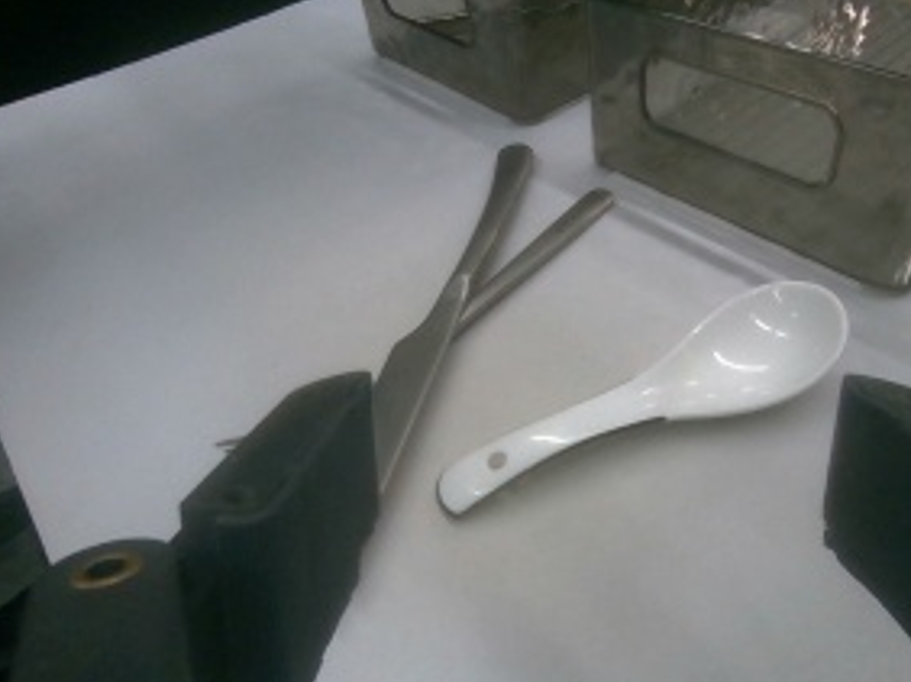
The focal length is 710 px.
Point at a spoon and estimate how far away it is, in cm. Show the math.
Position in the image: (760, 350)
Edge pixels: (444, 506), (840, 308)
Span in pixels = sqrt((840 - 444)**2 + (506 - 308)**2) = 443 px
True span ~ 13.5 cm
Distance = focal length * true span / span in pixels = 710 * 13.5 / 443 = 21.6 cm
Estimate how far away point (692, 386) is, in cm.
22.2
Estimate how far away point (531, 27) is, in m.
0.32
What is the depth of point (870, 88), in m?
0.21
